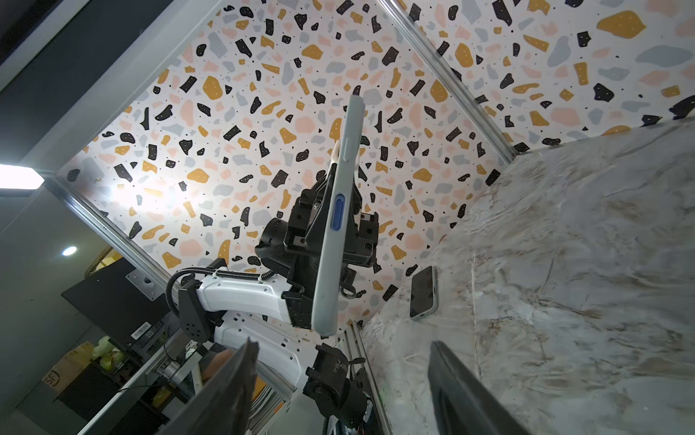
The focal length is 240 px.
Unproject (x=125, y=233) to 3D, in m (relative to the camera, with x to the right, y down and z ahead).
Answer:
(-0.643, 0.051, 0.721)

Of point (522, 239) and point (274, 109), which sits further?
point (274, 109)

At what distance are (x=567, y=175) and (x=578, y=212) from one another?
131 millimetres

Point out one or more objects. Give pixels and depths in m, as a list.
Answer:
- pale grey-green phone case (336, 226): 0.136 m

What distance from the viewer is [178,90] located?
74.1cm

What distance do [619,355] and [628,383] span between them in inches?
1.13

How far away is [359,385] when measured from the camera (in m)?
0.550

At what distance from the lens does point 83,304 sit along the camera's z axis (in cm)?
68.9

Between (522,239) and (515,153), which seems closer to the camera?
(522,239)

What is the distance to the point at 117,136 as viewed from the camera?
72.3cm

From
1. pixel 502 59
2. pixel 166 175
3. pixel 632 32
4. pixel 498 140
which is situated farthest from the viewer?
pixel 498 140

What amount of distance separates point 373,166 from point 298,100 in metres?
0.305

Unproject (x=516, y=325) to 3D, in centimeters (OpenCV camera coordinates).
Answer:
(27.6, 16.4, 38.7)

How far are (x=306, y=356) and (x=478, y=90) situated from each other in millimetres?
821

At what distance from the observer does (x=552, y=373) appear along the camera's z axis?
1.009 ft

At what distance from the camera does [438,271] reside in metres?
0.643

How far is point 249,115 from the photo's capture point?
29.90 inches

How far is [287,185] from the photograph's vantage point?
77.7cm
